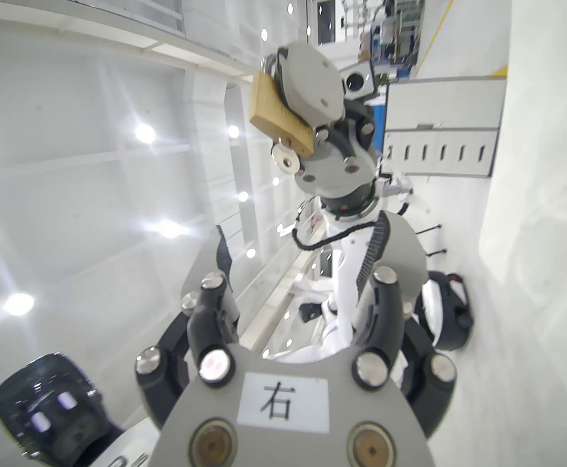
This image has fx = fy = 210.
What's the camera's distance to the surface at <249, 172>? No need to be exact. 5.5 m
Distance, the surface at <146, 275> to the surface at <157, 213>? No need to be exact. 1.2 m
Compute the depth difference, the surface at <150, 208> minus the surface at <386, 285>. No need to be exact. 3.5 m
